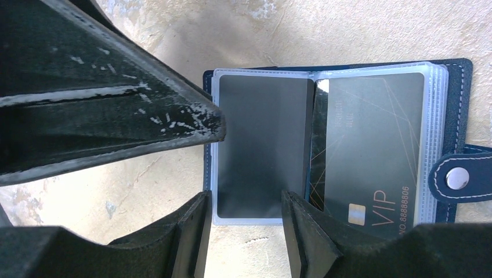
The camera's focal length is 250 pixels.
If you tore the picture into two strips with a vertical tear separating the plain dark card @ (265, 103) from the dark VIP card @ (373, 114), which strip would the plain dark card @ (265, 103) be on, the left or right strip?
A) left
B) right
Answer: A
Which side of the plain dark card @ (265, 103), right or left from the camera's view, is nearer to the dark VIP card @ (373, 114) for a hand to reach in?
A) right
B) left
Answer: A
